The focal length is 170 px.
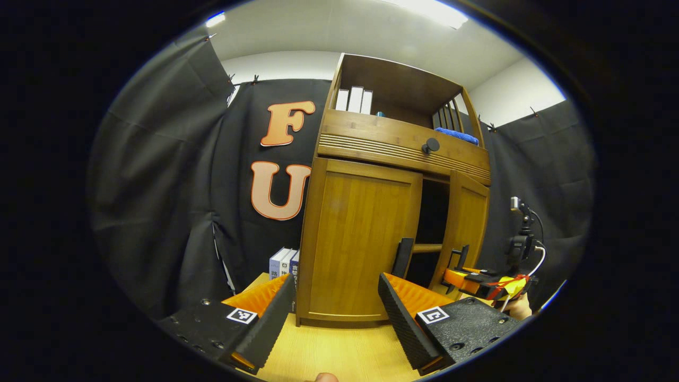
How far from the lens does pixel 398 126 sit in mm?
409

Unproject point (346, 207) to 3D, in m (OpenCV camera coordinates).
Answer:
(0.019, 0.036, 0.388)

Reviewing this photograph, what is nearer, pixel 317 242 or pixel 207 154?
pixel 317 242

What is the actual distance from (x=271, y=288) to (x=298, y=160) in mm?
762

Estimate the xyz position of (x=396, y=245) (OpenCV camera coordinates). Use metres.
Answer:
(0.145, 0.148, 0.388)

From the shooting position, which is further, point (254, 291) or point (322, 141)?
point (322, 141)

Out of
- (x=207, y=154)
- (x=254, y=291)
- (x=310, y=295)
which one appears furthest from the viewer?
(x=207, y=154)

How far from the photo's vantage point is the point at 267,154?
80.3cm

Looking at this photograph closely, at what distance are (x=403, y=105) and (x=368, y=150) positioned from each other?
68.3cm

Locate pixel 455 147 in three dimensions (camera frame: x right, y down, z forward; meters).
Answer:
(0.356, -0.158, 0.407)

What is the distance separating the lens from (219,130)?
0.744m

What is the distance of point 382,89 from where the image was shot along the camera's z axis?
70.6cm

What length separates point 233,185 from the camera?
2.630 feet

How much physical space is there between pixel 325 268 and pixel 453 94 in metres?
1.010

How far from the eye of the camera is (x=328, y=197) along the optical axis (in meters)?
0.387

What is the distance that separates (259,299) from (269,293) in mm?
13

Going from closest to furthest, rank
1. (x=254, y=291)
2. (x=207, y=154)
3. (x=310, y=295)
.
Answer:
(x=254, y=291) → (x=310, y=295) → (x=207, y=154)

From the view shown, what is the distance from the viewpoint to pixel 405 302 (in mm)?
88

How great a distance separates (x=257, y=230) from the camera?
826 mm

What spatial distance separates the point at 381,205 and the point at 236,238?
0.846 metres

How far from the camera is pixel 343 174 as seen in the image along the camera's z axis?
39.0 centimetres

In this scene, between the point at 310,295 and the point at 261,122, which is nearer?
the point at 310,295

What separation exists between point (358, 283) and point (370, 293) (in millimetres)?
54
